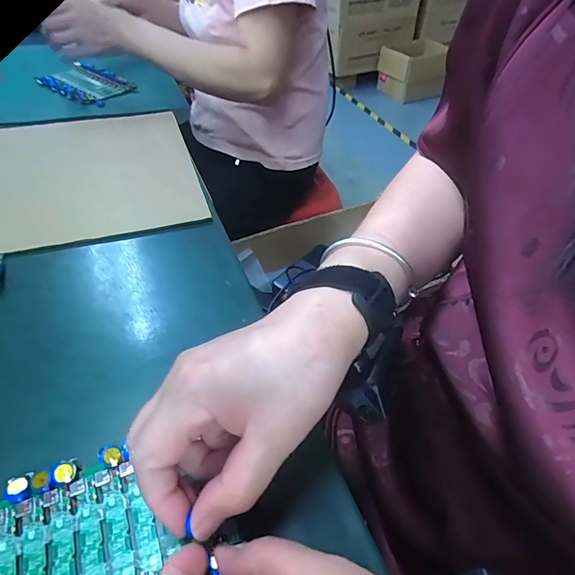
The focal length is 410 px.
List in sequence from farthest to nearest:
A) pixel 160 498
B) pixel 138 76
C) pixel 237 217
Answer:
pixel 237 217 → pixel 138 76 → pixel 160 498

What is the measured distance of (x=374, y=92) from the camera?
8.095ft

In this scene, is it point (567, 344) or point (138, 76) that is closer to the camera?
point (567, 344)

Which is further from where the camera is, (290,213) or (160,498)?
(290,213)

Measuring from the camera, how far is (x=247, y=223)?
840mm

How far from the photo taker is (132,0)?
0.791 metres

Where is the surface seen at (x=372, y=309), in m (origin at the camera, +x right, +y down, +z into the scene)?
(0.048, 0.013, 0.232)

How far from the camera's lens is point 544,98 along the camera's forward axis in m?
0.176

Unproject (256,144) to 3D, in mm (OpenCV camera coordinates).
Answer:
(-57, -268, 766)

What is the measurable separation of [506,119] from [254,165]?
642mm

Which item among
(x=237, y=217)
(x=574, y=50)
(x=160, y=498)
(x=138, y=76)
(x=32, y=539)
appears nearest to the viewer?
(x=574, y=50)

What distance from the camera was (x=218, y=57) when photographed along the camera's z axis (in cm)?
61.9

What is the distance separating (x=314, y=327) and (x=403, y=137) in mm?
2079

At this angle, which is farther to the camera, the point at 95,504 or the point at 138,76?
the point at 138,76

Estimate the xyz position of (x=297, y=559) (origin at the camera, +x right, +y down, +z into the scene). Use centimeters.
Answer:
(0.4, 11.5, 17.3)

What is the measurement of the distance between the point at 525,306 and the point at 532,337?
1.4 centimetres

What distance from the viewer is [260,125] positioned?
0.754 meters

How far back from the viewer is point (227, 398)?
0.617ft

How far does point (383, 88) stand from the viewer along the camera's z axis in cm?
247.9

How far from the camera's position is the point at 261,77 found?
65.2 centimetres

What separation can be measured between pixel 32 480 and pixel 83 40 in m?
0.699

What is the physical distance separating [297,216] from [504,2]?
679 millimetres

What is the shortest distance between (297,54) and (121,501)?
0.676 metres
